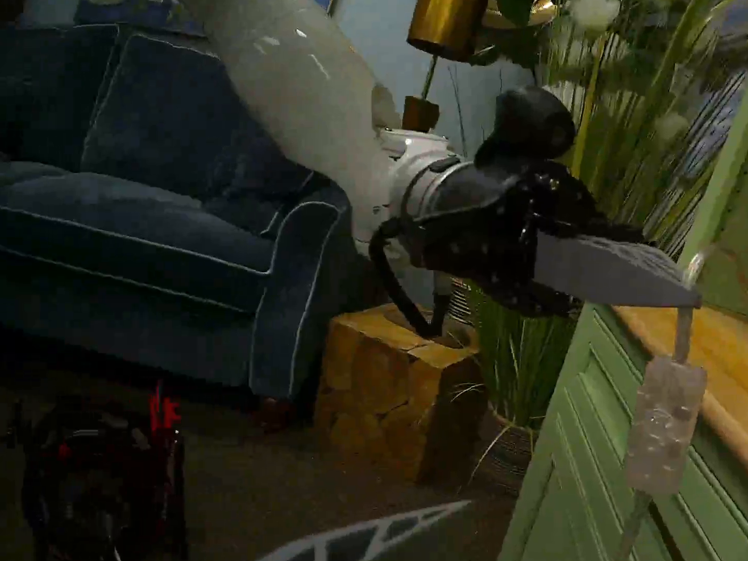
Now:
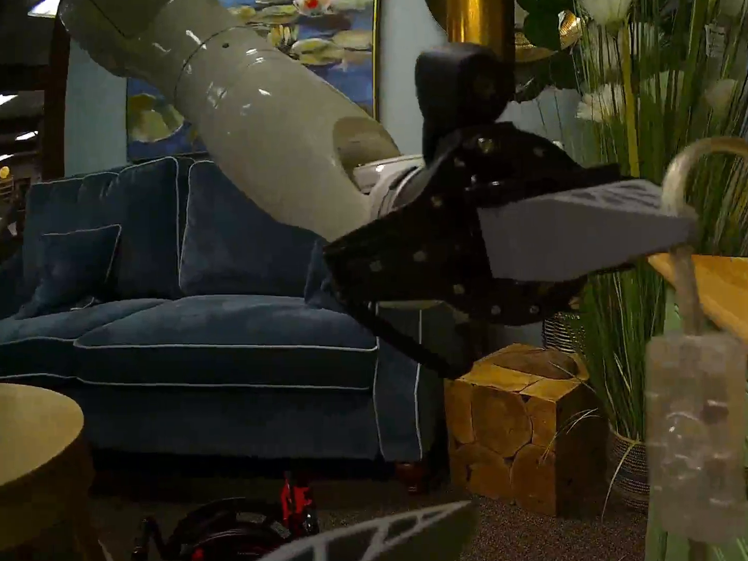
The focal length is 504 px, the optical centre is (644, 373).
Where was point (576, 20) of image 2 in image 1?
[549, 4]
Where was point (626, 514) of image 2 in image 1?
[489, 492]
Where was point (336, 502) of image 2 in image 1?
[189, 423]
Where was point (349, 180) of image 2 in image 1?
[377, 142]
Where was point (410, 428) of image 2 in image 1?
[284, 362]
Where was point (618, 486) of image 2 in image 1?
[485, 464]
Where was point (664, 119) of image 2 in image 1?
[615, 132]
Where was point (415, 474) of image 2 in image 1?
[277, 410]
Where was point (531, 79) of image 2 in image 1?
[491, 46]
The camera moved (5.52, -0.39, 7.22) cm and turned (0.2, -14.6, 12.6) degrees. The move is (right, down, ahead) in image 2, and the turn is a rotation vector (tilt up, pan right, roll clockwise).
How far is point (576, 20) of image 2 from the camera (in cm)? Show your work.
Same point in image 1: (549, 4)
Lens distortion: too large to triangulate
Depth by eye ≈ 168.0 cm
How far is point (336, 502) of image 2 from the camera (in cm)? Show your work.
Same point in image 1: (189, 423)
Lens distortion: too large to triangulate
Depth by eye ≈ 135.8 cm
